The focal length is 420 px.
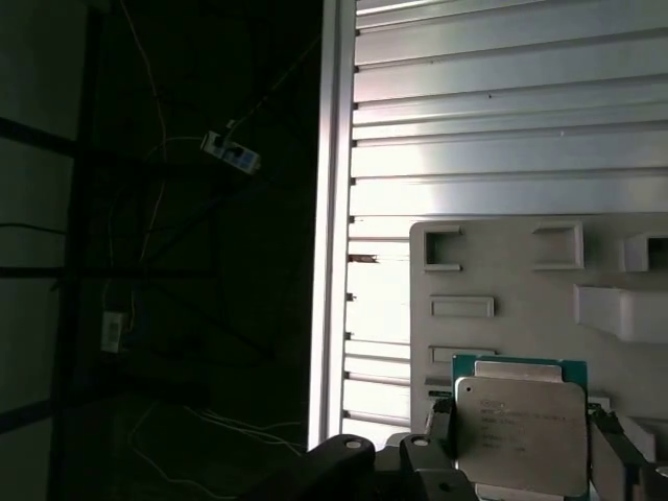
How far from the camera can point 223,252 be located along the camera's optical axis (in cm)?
138.4

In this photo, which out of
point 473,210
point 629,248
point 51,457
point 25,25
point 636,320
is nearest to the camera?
point 636,320

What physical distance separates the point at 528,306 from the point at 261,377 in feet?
3.626

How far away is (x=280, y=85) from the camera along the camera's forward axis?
1.359m

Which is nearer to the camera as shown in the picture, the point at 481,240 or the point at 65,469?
the point at 481,240

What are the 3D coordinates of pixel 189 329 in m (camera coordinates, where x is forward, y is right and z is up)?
(1.410, -0.488, -0.242)

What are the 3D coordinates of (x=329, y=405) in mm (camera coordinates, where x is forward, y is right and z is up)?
(387, -3, -138)

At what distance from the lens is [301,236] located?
129.8 cm

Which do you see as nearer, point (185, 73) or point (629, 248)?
point (629, 248)

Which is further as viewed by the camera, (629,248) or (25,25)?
(25,25)

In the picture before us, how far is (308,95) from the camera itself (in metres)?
1.321

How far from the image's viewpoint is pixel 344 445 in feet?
0.401

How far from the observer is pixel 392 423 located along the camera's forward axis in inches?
14.24

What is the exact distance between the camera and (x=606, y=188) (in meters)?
0.330

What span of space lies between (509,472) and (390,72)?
0.348 metres

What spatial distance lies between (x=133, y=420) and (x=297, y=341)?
70.6cm

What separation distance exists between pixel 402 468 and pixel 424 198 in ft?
0.951

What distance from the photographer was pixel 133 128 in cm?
155.9

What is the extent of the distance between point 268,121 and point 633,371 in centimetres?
125.8

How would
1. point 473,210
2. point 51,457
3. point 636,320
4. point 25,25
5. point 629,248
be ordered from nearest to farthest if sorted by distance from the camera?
point 636,320 → point 629,248 → point 473,210 → point 25,25 → point 51,457

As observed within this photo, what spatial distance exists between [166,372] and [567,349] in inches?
54.37

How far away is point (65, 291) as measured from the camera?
1.580 m

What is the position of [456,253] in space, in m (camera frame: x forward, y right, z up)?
(0.351, 0.105, 0.005)
